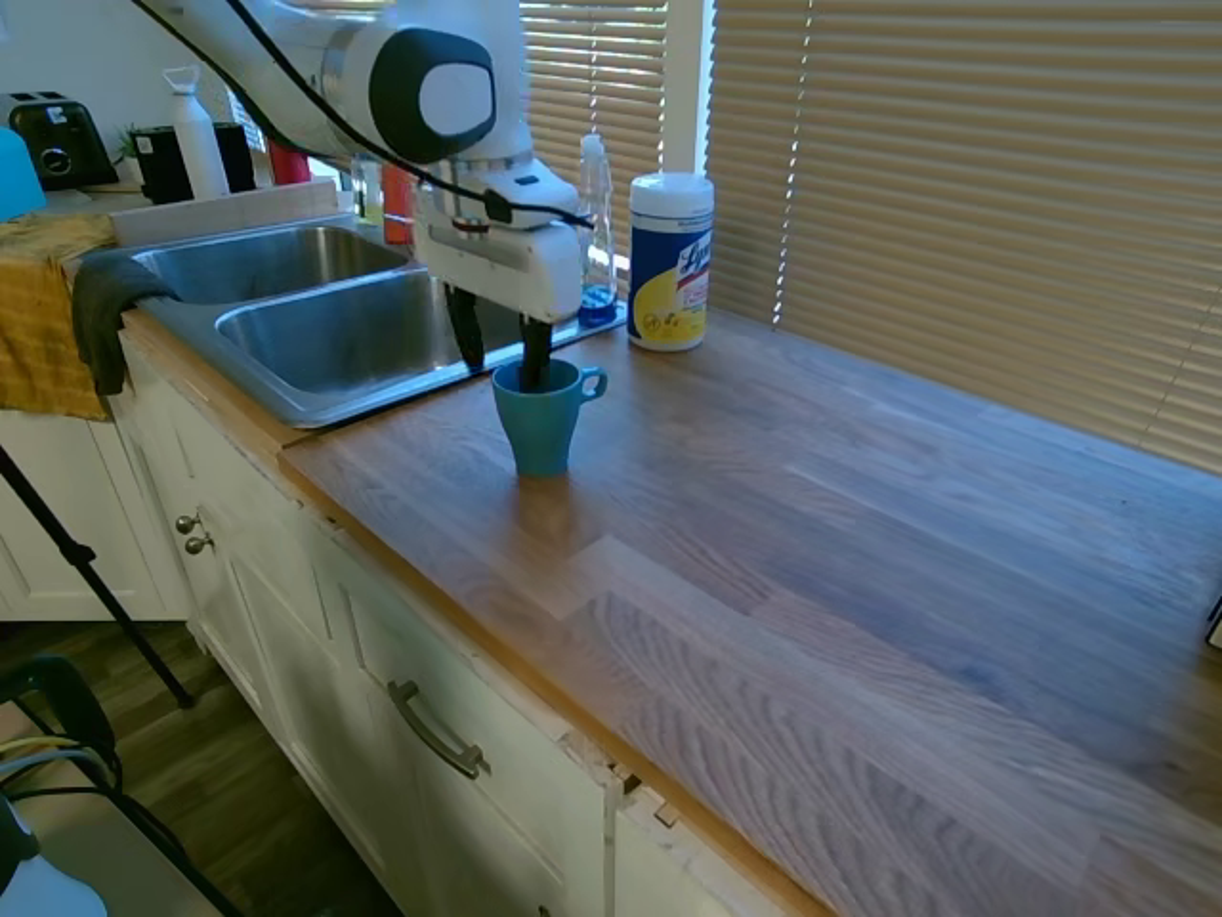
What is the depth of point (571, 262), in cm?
60.9
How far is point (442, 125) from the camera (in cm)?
50.9
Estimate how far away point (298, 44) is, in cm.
50.9
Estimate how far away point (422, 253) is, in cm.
71.4
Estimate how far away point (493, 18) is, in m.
0.54
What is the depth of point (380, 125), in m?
0.49
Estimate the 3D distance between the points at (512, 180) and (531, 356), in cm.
15.2
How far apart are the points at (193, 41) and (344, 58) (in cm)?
10.0
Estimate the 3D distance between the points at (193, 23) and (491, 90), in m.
0.19
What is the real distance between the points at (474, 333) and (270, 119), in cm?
25.7
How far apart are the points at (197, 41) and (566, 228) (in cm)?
27.5
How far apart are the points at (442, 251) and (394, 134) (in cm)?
19.5
